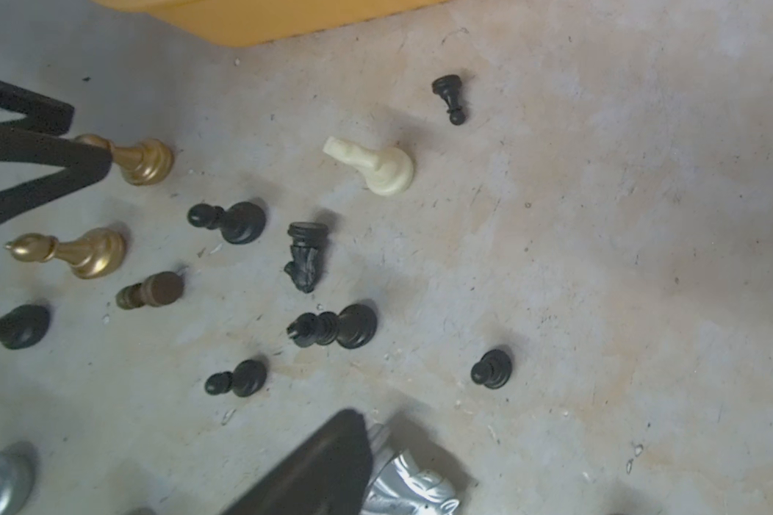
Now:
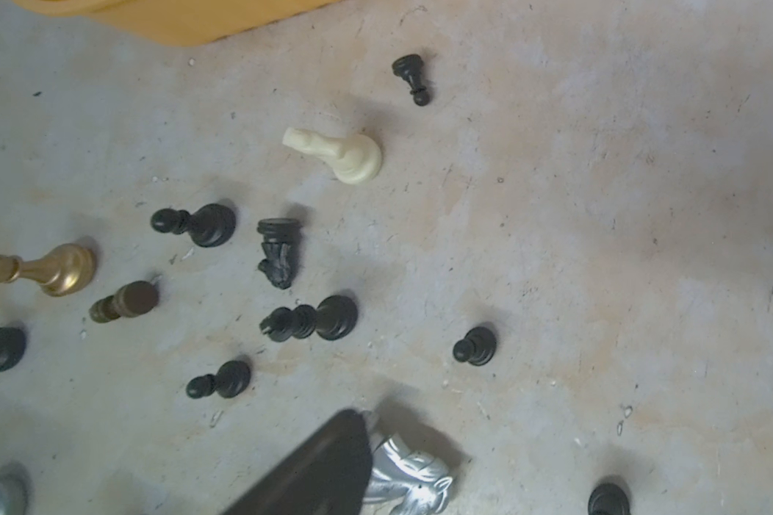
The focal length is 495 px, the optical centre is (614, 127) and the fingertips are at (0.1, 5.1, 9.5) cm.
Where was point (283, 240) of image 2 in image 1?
[311, 244]
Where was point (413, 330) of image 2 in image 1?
[430, 346]
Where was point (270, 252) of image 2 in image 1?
[297, 255]
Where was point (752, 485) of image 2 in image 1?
out of view
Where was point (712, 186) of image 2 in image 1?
[736, 231]
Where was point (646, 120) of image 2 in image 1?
[675, 159]
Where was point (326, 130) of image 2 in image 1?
[363, 141]
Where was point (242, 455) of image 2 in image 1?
[250, 456]
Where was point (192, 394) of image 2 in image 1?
[210, 391]
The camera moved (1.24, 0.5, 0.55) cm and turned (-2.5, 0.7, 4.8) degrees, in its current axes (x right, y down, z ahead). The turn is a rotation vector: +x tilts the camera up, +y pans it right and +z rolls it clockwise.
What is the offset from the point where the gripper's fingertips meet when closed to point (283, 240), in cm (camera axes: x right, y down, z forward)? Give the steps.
Match in image 1: (311, 244)
Lens distortion: small
With the camera's turn undone = (311, 244) rotated by (2.5, -0.7, -4.8) degrees = (316, 247)
Parallax in x = 316 - 283 = 33 px
Pixels from centre = 316 - 614 = -298 px
Depth = (focal length * move right - pixels from centre * move ahead) / parallax = (495 * 1.24 - (-298) * 0.55) / 33 = (613.8 - (-163.9)) / 33 = 777.7 / 33 = 23.6 cm
Right of the camera ≈ -15.8 cm
Down from the camera ≈ 5.0 cm
From the fingertips = (right, down, depth) - fingertips = (-15.8, 5.0, 23.6) - (0.1, 5.1, 9.5) = (-15.9, -0.1, 14.1) cm
Between the fingers? no
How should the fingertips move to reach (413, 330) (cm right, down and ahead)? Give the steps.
Match in image 1: (430, 346)
Lens distortion: small
With the camera's turn undone = (430, 346) rotated by (2.5, -0.7, -4.8) degrees = (444, 336)
Parallax in x = 444 - 413 = 31 px
Pixels from centre = 444 - 614 = -170 px
Depth = (focal length * move right - pixels from centre * move ahead) / parallax = (495 * 1.24 - (-170) * 0.55) / 31 = (613.8 - (-93.5)) / 31 = 707.3 / 31 = 22.8 cm
Right of the camera ≈ -9.3 cm
Down from the camera ≈ 8.7 cm
From the fingertips = (right, down, depth) - fingertips = (-9.3, 8.7, 22.8) - (0.1, 5.1, 9.5) = (-9.4, 3.6, 13.3) cm
Between the fingers? no
